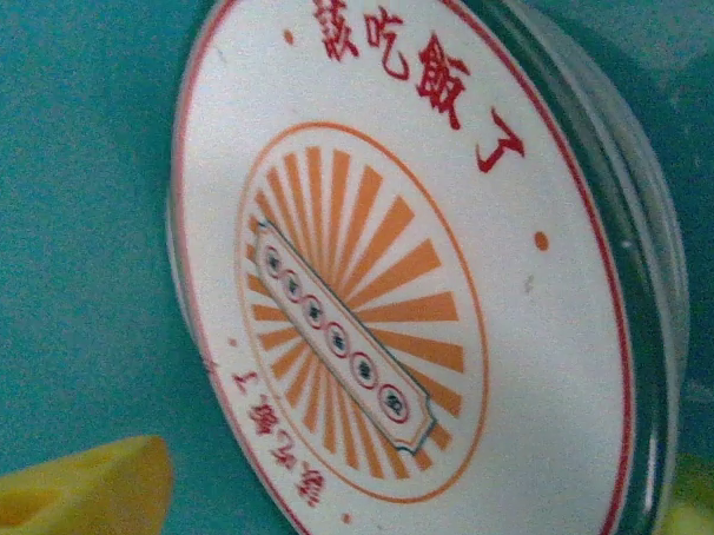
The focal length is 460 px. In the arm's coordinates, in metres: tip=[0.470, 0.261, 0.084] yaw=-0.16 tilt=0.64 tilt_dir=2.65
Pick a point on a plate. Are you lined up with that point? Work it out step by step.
Plate: at (432, 295)
Going straight down, the gripper lands at: (395, 436)
Error right in the picture ≈ 0.011 m
Error up in the picture ≈ 0.034 m
Picture right, in the arm's axes = (cos(yaw), sin(yaw)) = (cos(-0.16), sin(-0.16)) = (0.987, -0.159)
Picture up, in the arm's axes = (-sin(yaw), cos(yaw)) = (0.159, 0.987)
Move = error right · picture right + error up · picture up = 0.011 · (0.987, -0.159) + 0.034 · (0.159, 0.987) = (0.016, 0.032) m
New position = tip + move = (0.470, 0.261) + (0.016, 0.032) = (0.486, 0.293) m
Length of the move = √(0.016² + 0.032²) = 0.036 m
Lined up (within 0.02 m)? 0.036 ≥ 0.02, so no
